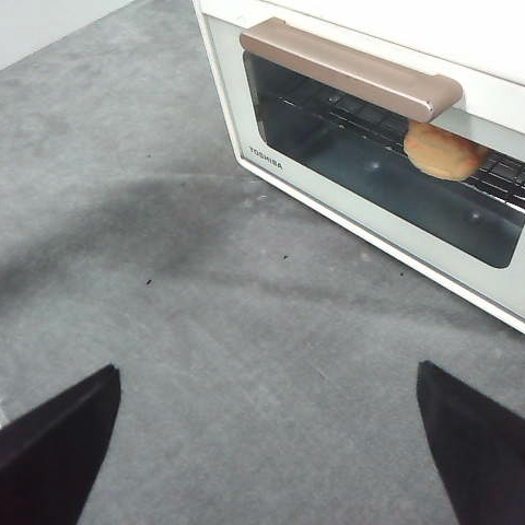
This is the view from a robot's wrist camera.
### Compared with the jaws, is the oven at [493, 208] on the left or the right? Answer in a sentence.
The side of the gripper that the oven at [493, 208] is on is the right.

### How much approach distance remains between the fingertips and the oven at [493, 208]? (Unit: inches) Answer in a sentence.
In the gripper's forward direction, the gap from the tips to the oven at [493, 208] measures 11.1 in.

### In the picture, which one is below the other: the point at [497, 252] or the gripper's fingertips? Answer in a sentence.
The gripper's fingertips appear below the point at [497, 252] in the picture.

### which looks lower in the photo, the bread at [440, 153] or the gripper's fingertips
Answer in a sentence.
The gripper's fingertips are lower in the photo.

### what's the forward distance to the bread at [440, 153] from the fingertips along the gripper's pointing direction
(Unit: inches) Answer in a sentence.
Ignoring sideways offset, the bread at [440, 153] is ahead of the fingertips along the approach axis by 8.1 in.

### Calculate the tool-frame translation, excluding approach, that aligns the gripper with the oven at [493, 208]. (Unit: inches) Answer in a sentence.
To line the gripper up with the oven at [493, 208] in its own frame, it should move 7.1 in to the right and 1.3 in down.

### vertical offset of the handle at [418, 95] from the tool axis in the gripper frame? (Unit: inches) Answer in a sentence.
The up/down move of the end effector in its own frame that lines it up with the handle at [418, 95] is 2.4 in up.

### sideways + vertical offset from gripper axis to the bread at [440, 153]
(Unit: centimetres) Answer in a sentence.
The in-plane displacement from the gripper axis to the bread at [440, 153] amounts to 10.6 cm to the right and 2.3 cm up.

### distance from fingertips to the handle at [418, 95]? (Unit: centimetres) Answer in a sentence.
Measured from the fingertips, the handle at [418, 95] is 16.7 cm away.

